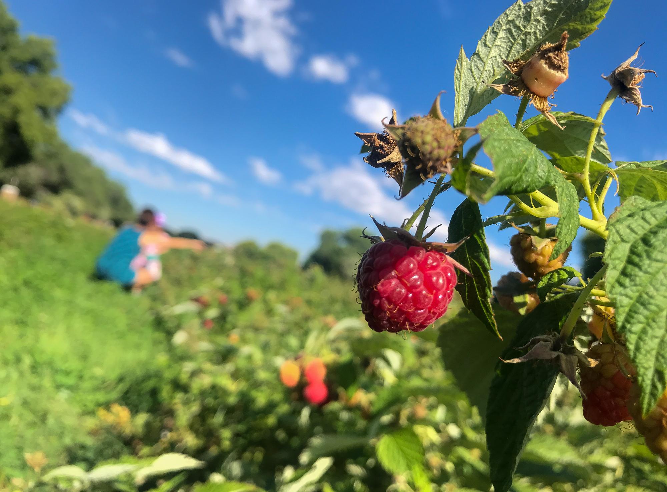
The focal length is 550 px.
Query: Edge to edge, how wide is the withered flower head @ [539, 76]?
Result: 0.016 meters
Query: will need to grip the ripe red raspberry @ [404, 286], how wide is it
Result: 0.020 meters
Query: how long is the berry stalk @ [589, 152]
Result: 0.029 meters
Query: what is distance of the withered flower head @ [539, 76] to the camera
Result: 0.113 meters
